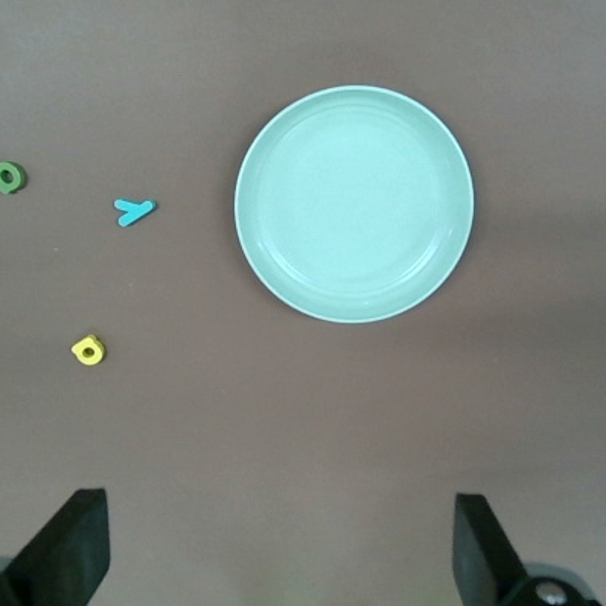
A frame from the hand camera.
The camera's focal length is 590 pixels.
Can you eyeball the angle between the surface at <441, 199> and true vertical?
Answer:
63 degrees
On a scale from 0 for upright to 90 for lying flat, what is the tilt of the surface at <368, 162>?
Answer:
88 degrees
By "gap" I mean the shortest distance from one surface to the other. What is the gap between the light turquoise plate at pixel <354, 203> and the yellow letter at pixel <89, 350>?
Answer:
16.5 cm
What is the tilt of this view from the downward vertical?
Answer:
19 degrees
